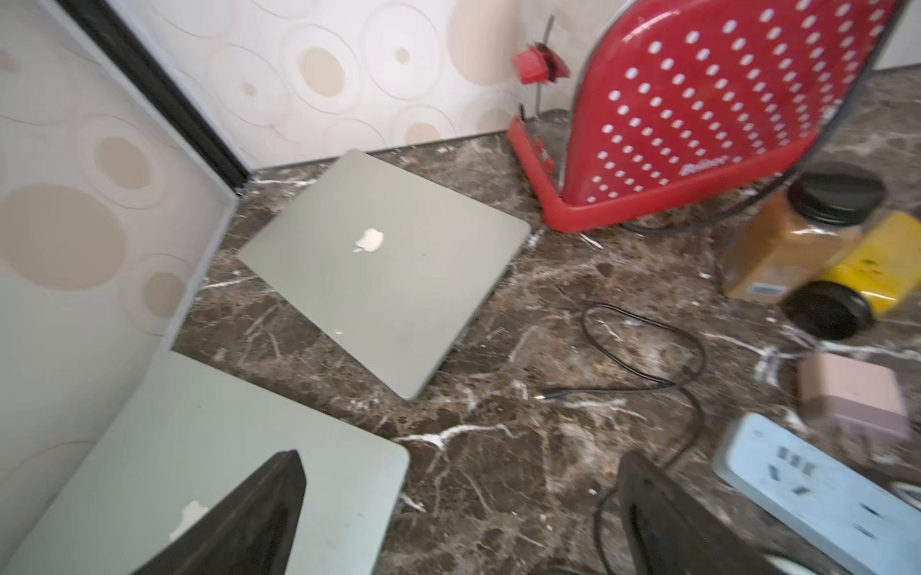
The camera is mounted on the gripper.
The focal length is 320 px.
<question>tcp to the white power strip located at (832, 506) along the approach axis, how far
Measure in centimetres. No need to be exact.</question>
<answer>5</answer>
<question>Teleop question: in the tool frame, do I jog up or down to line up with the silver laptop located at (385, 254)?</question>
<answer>down</answer>
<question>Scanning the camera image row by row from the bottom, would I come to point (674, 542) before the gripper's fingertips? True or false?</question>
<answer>true</answer>
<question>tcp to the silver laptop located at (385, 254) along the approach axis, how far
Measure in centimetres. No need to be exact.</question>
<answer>28</answer>
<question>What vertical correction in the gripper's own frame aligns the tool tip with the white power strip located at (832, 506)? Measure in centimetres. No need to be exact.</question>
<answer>10 down</answer>
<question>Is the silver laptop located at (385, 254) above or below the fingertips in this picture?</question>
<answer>above</answer>
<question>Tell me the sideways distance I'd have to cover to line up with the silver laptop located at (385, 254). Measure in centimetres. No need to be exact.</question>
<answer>8 left</answer>
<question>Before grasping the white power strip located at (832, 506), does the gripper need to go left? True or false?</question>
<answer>false</answer>
